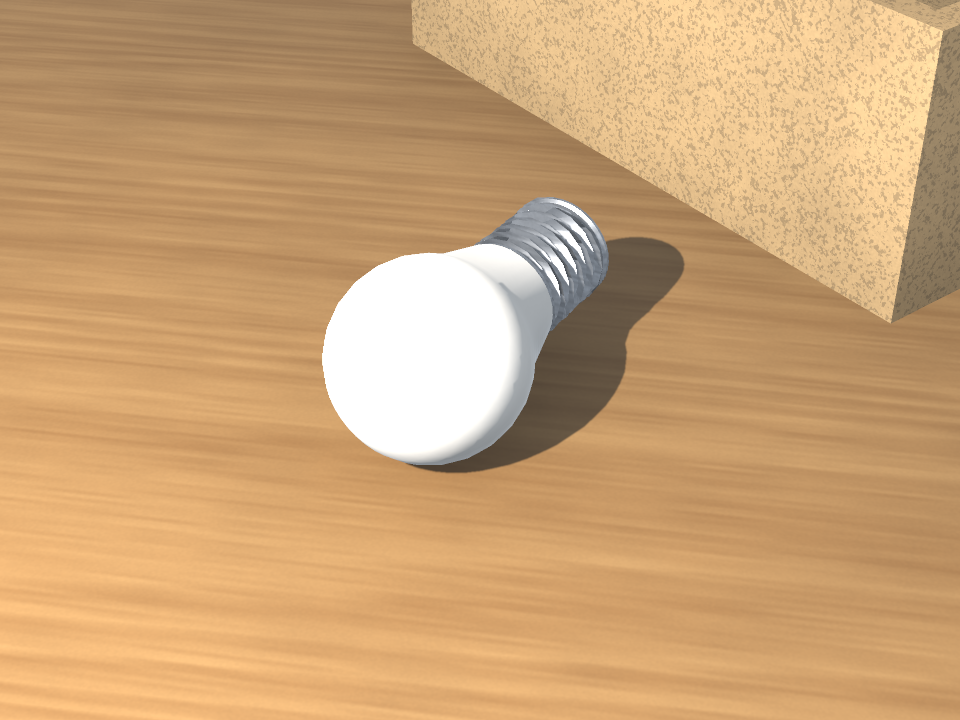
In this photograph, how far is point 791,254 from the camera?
1.310 feet

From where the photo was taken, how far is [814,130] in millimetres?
377

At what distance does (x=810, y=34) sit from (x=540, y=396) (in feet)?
0.345

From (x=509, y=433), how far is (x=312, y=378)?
49 millimetres

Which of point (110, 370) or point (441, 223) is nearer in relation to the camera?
point (110, 370)

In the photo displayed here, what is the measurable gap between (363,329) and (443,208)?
0.385 ft

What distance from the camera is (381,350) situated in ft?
1.018

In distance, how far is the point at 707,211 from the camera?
1.378 feet

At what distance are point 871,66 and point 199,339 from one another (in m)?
0.167

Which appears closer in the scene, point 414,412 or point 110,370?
point 414,412

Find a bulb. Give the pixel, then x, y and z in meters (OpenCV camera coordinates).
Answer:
[458,334], at (-0.004, -0.005, 0.310)

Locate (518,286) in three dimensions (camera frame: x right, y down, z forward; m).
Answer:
(0.008, -0.015, 0.331)

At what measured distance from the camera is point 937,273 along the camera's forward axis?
382 millimetres

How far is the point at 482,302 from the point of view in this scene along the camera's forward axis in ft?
1.034

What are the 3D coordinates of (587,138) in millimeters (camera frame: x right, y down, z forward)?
(31, -63, 452)

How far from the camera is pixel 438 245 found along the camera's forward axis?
1.343 ft

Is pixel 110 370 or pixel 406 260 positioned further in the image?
pixel 110 370

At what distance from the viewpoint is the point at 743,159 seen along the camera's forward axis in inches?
15.80
